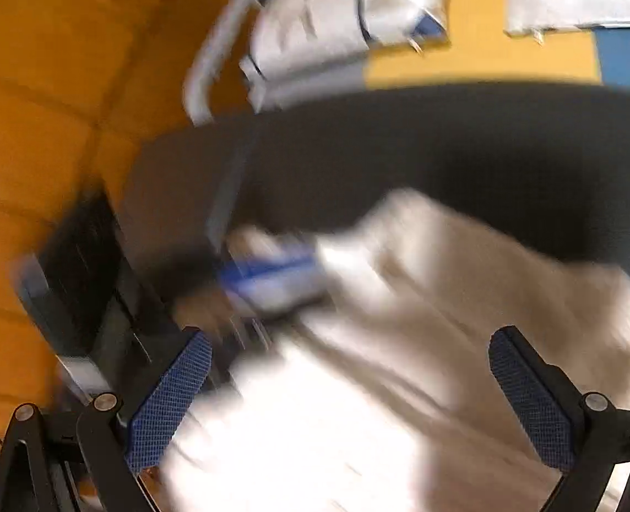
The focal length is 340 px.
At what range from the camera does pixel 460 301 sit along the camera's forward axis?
0.138 metres

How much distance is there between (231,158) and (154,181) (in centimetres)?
22.9

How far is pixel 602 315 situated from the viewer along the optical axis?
0.092 m

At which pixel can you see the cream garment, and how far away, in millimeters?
(463,333), 134 millimeters

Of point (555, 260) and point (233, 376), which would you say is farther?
point (233, 376)

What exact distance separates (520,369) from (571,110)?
12.3 cm

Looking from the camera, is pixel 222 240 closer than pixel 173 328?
No

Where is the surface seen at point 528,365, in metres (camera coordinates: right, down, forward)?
(0.056, 0.031, 0.074)

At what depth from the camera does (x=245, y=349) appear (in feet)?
0.530

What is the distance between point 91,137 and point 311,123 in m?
1.102

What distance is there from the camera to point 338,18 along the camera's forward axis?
0.426 m

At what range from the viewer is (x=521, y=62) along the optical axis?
31.3cm

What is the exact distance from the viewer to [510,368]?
0.276ft

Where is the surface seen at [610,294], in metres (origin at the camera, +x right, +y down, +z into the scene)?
(0.110, 0.017, 0.091)

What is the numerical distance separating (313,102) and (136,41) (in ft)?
3.960

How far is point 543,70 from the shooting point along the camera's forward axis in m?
0.291

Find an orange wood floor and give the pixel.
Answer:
(12, 113)

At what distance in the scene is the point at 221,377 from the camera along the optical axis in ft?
0.534

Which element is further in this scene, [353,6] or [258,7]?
[258,7]
